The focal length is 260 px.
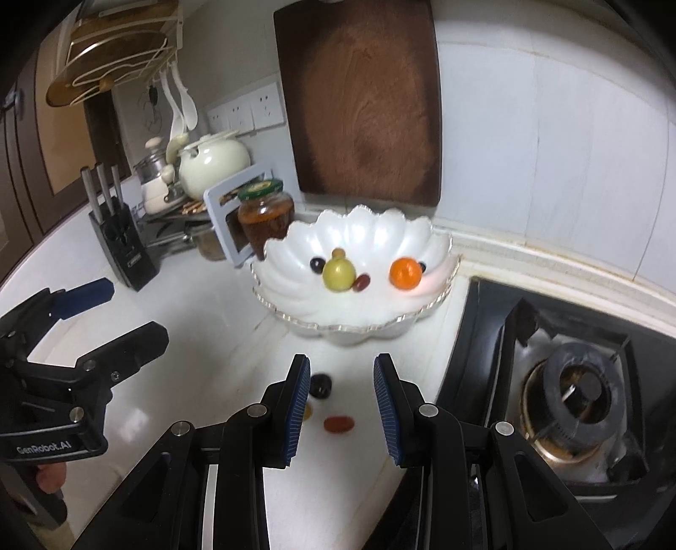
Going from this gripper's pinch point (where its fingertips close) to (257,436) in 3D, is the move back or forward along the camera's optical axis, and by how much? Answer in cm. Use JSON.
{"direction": "back", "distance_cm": 6.1}

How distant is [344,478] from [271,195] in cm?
40.4

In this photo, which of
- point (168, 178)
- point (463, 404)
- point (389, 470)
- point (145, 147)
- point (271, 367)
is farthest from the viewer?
point (145, 147)

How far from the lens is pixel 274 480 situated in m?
0.194

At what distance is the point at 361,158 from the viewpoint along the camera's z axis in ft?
1.248

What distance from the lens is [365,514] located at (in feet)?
0.533

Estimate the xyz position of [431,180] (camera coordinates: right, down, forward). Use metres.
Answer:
(0.132, -0.162, 0.343)

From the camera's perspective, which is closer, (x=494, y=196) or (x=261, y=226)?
(x=494, y=196)

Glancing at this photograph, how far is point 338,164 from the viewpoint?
1.334ft

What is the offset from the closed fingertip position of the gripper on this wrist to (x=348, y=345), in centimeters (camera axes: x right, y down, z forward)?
(0.8, 3.0, 18.5)

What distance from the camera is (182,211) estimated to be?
470 mm

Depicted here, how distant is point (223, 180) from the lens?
40.7 cm

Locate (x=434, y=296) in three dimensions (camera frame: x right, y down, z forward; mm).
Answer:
(115, 7, 310)

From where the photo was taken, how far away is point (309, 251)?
44.1 cm

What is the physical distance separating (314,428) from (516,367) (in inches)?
9.10

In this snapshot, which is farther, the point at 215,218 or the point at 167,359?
the point at 215,218

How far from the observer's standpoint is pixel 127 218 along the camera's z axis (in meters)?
0.418

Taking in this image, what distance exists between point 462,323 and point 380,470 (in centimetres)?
20.5

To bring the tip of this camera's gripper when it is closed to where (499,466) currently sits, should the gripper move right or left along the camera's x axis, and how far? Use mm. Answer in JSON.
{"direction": "right", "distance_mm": 42}

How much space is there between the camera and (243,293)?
1.394 feet

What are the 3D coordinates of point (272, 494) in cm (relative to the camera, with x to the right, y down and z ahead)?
(-6.5, 19.0, 18.3)

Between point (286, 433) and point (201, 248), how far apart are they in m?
0.547

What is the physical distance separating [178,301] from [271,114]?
1.355 feet

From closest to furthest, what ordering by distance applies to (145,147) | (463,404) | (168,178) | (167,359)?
(463,404) → (167,359) → (168,178) → (145,147)

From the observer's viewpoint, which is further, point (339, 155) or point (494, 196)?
point (339, 155)

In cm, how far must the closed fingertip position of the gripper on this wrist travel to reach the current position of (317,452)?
14.8

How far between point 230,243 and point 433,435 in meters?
0.464
